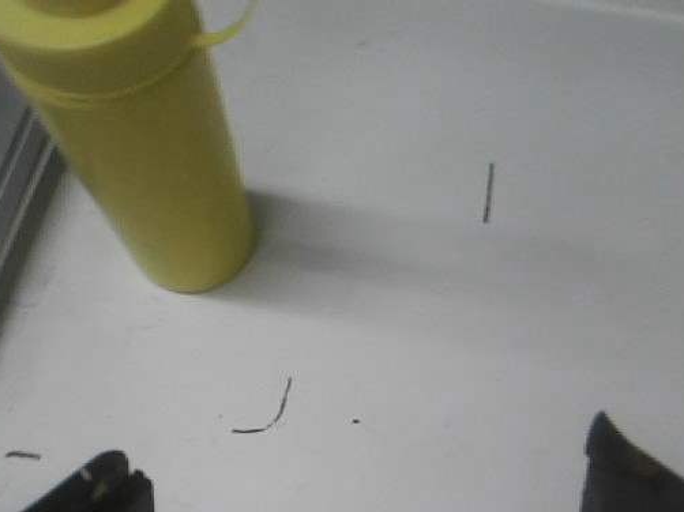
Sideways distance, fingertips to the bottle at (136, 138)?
3 in left
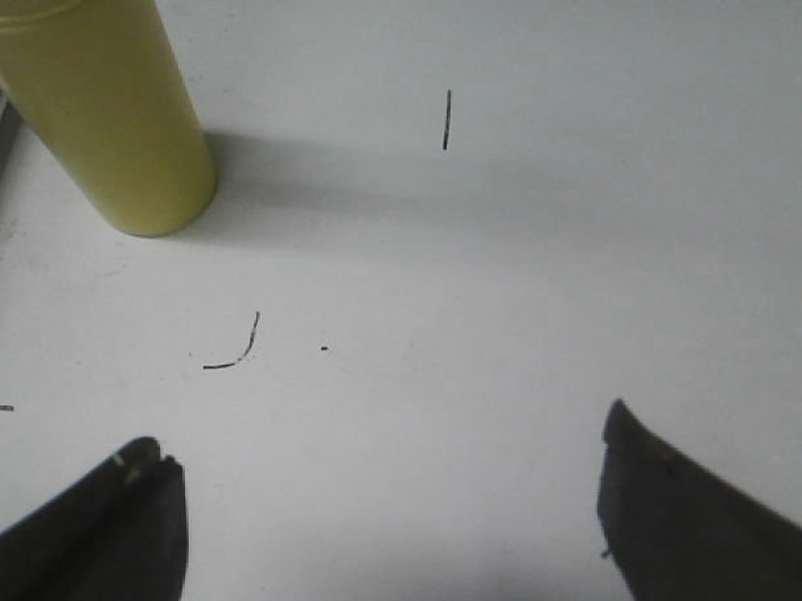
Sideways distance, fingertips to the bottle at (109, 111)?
4 in left
